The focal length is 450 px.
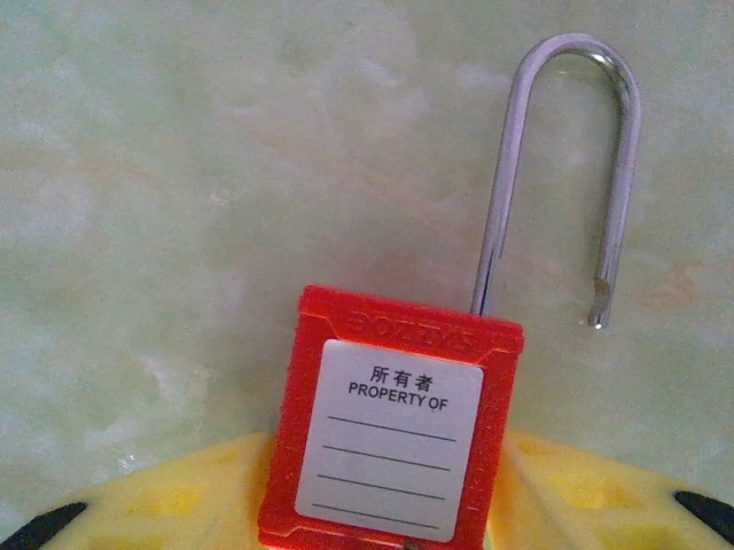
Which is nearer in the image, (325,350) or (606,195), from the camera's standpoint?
(325,350)

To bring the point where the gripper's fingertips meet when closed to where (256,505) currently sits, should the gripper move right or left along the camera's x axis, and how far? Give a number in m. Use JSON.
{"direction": "left", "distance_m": 0.020}

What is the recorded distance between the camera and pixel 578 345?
95 millimetres

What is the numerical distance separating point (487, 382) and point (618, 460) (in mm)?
46

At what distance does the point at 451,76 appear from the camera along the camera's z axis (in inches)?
3.69

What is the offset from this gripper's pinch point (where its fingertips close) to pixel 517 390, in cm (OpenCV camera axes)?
(3.0, -1.2, 0.2)

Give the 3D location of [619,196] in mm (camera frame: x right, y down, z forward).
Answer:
(53, -17, 94)

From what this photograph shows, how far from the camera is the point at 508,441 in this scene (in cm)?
8.2

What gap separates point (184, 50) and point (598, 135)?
0.293 ft

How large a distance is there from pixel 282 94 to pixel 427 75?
0.03m

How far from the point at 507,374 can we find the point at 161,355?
0.231 feet

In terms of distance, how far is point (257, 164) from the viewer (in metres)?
0.09

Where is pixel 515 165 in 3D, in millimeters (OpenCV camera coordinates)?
(31, -23, 94)

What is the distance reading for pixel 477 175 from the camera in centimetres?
9.4

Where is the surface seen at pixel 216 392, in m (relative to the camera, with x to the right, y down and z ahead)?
(-0.033, 0.025, 0.095)

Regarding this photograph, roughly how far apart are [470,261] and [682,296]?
4.7cm

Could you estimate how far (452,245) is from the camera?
0.310 feet

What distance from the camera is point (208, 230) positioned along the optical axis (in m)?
0.09

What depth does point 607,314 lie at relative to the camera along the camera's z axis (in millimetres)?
95

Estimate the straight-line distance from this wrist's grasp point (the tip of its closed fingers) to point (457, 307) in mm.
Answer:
34

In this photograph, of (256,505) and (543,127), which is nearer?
(256,505)

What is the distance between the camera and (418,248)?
0.310 feet

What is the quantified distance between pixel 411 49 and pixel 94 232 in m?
0.08
